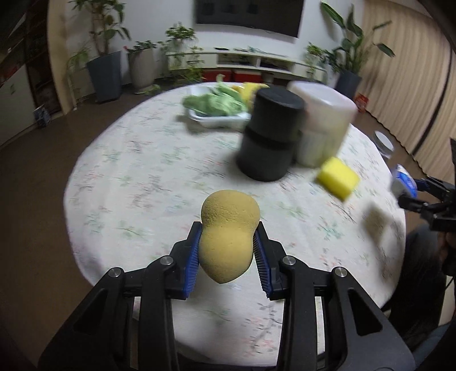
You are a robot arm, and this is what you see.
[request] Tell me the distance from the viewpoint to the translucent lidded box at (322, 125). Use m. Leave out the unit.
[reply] 0.211
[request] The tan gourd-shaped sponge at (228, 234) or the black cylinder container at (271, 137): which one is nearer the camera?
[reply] tan gourd-shaped sponge
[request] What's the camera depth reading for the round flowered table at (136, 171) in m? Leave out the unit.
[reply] 0.233
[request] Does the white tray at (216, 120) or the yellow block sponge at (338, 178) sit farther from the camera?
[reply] white tray
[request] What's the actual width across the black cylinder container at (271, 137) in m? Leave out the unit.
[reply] 0.067
